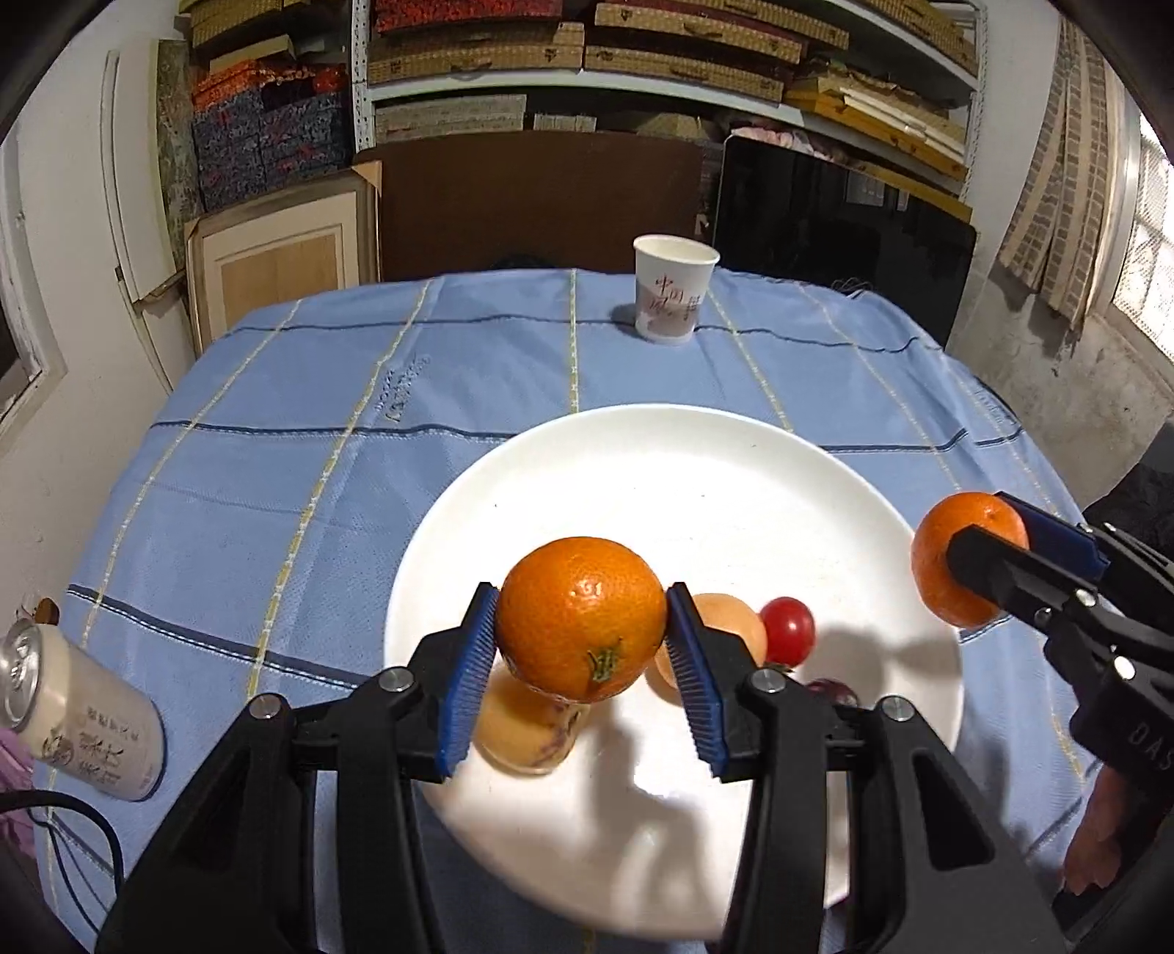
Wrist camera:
**need width of the orange at (580,604)
A rough figure will do. Tell me briefly.**
roughly 41 millimeters

**Can you tell how far the oval white plate at (625,839) is from the camera? A rough figure will do. Tell me briefly.**
Around 125 millimeters.

**Tell me which of the paper cup at (674,269) and the orange at (580,604) sits nearer to the lens. Tell me briefly.**
The orange, it seems.

